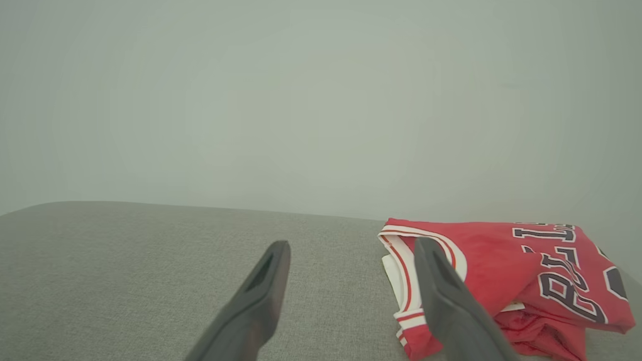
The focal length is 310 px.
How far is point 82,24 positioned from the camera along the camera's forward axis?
28.86 inches

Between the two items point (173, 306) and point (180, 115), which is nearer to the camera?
point (173, 306)

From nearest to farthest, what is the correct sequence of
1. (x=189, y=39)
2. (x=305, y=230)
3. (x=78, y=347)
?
(x=78, y=347) → (x=305, y=230) → (x=189, y=39)

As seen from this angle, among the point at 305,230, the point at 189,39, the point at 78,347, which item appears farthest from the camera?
the point at 189,39

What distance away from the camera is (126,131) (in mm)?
788

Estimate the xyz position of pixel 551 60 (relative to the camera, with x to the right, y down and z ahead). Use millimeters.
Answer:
(425, -224, 563)

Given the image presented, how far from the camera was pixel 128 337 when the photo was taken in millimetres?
280

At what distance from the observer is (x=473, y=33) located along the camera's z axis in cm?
57.9

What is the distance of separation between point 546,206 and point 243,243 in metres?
0.62

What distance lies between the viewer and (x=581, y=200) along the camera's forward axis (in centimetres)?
60.7

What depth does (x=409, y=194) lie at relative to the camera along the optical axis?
0.68 m

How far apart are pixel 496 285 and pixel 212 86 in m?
0.67

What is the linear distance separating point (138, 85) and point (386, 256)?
0.68m

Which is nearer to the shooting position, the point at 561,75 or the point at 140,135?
the point at 561,75

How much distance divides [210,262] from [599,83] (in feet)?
2.43

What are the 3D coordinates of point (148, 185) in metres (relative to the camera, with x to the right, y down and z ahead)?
(-0.431, 0.016, 0.817)

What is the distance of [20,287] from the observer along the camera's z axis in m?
0.36

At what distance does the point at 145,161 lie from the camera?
0.80 metres

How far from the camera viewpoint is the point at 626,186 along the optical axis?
0.58 meters

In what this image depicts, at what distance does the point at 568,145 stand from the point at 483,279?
0.52 m

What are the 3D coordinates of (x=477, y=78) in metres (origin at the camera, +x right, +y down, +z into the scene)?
(0.298, -0.195, 0.596)

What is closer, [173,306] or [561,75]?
[173,306]

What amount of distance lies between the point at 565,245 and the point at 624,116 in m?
0.47
